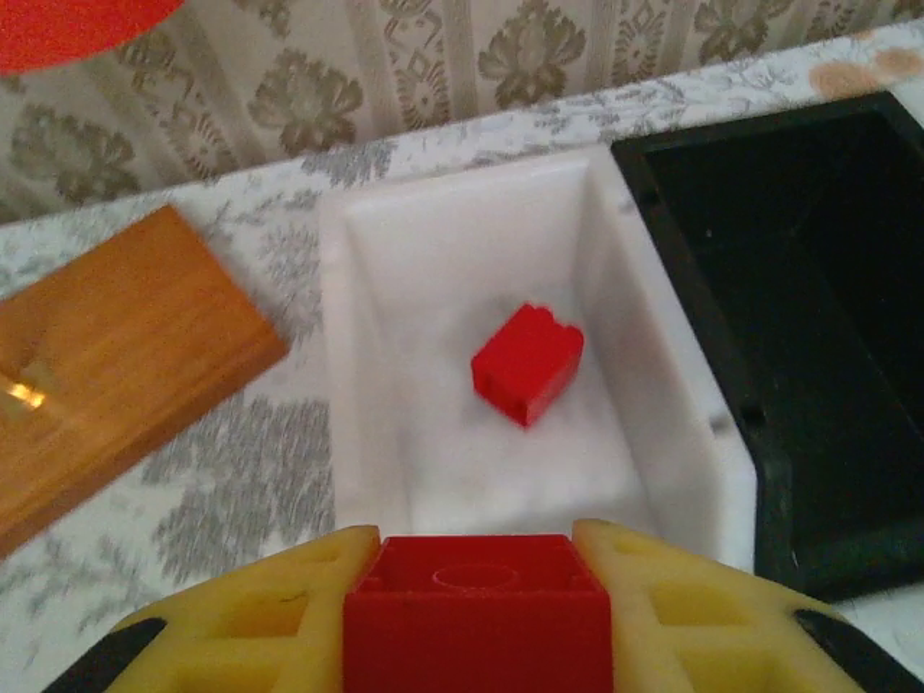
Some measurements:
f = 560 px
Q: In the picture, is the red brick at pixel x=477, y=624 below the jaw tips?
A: yes
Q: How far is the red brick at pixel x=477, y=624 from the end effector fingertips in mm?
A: 29 mm
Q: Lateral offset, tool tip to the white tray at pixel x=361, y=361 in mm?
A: 39 mm to the left
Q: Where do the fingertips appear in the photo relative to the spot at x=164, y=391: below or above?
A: below
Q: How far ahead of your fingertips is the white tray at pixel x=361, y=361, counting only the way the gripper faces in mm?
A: 107 mm
